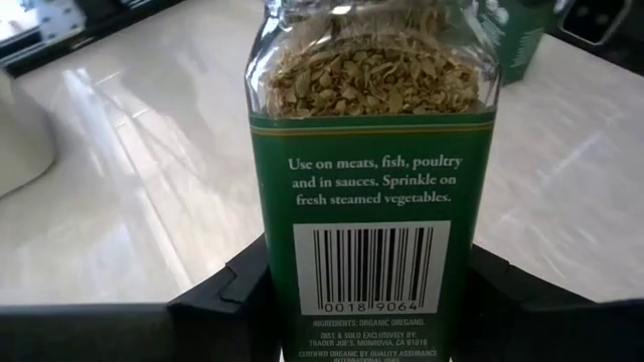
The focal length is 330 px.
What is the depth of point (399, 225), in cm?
6.0
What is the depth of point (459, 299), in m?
0.068
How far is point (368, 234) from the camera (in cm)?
6.1
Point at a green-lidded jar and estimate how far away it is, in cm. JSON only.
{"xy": [372, 71], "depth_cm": 5.2}
